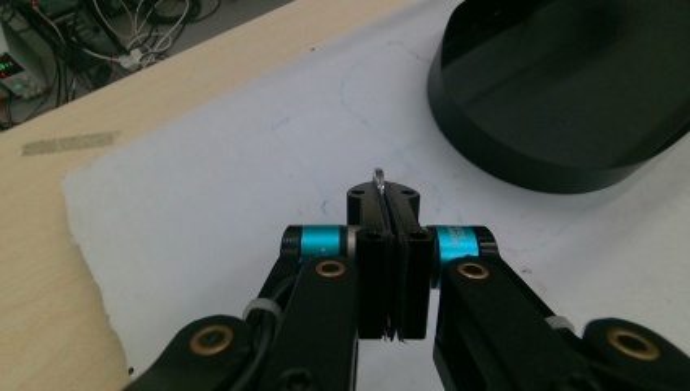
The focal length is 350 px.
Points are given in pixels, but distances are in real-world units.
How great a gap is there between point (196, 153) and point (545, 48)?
266 mm

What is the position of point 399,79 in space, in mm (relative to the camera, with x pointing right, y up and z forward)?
(39, 84, 255)

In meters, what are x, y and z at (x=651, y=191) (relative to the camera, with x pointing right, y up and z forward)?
(0.185, 0.003, 0.211)

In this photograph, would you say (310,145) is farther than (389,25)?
No

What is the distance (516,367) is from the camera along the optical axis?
0.05 metres

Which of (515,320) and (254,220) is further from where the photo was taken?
(254,220)

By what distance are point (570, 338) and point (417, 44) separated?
25.4 cm

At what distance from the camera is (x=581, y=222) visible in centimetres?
20.3

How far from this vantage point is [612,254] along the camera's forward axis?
19.4 centimetres

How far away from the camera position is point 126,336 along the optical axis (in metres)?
0.18

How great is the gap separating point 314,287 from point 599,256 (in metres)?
0.19

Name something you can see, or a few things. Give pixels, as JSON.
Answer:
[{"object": "small metal ring", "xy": [378, 176]}]

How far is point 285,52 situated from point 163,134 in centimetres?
12.2

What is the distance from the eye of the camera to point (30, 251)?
0.714ft

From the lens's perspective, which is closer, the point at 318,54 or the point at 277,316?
the point at 277,316

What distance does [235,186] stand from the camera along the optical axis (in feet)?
0.71

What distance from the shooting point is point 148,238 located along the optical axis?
0.20 meters

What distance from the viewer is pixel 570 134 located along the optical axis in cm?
23.1
